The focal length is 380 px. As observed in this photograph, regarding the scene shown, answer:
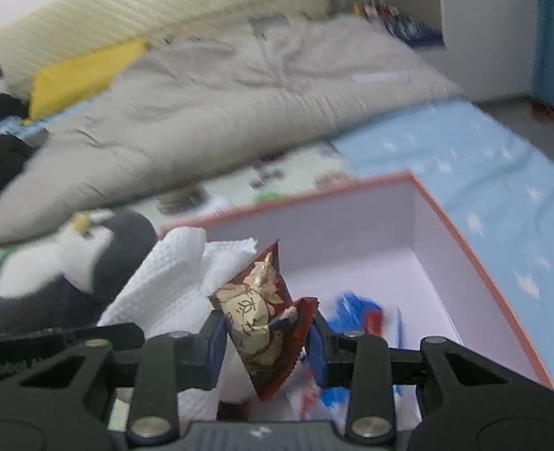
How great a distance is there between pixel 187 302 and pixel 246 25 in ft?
5.698

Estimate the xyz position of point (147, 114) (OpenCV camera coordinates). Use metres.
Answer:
(-0.321, -0.277, 0.872)

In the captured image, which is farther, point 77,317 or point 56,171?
point 56,171

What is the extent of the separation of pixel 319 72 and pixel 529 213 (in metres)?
0.674

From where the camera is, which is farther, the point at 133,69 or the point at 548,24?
the point at 548,24

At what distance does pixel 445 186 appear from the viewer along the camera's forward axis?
0.569 meters

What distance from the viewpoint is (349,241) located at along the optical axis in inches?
18.36

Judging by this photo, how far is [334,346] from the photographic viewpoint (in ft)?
0.331

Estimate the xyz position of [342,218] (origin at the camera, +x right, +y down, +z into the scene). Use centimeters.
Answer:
(7.8, -0.9, 44.5)

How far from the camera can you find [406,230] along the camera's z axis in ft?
1.514

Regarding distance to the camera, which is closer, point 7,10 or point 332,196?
point 332,196

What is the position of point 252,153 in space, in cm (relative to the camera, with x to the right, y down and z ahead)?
(-4.7, -13.8, 71.3)

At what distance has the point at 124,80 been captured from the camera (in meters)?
1.101

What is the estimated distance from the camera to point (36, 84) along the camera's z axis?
153.3cm

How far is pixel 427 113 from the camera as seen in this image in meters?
0.774

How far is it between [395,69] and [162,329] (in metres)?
0.972

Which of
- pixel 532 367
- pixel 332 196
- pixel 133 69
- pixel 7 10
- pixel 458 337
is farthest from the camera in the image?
pixel 7 10

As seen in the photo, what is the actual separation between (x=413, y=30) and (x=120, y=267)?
1.755 metres

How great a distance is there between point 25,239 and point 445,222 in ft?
2.522

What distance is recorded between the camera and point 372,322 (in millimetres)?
338

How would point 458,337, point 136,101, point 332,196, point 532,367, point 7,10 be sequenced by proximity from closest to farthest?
1. point 532,367
2. point 458,337
3. point 332,196
4. point 136,101
5. point 7,10

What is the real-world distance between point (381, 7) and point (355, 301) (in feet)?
6.225

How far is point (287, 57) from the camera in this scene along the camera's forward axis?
102.8 cm
